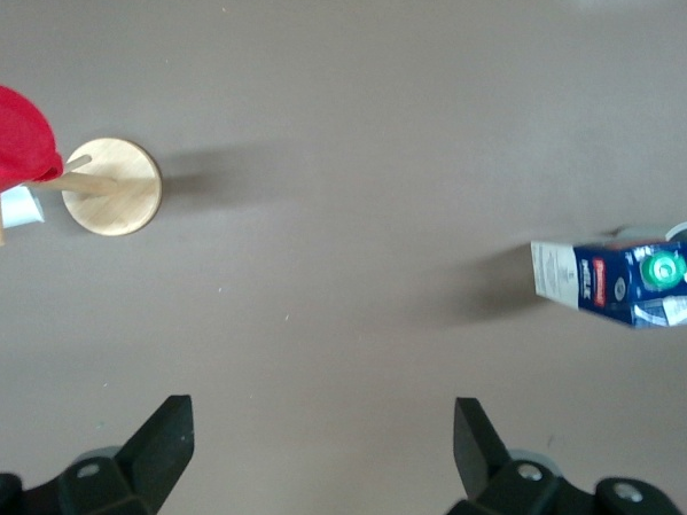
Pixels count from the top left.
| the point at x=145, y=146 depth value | 0.578 meters |
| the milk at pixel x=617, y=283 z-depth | 0.415 meters |
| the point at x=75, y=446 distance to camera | 0.614 meters |
